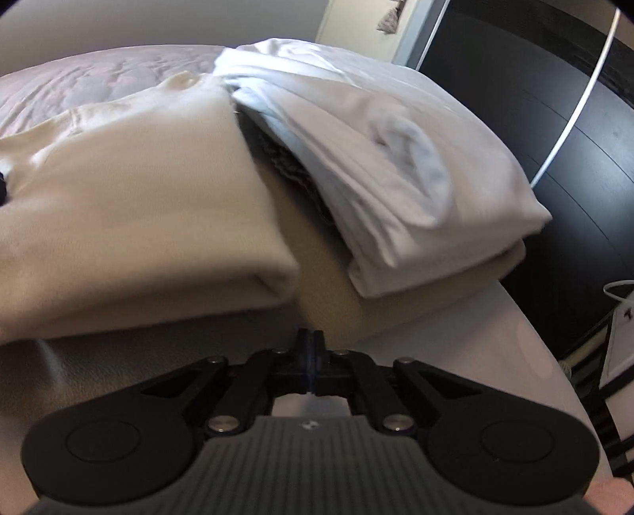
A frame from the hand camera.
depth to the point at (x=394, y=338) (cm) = 24.5
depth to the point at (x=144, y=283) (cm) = 10.7
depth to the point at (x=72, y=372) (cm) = 11.2
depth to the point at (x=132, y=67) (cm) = 54.3
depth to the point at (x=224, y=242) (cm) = 12.4
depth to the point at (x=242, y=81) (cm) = 20.8
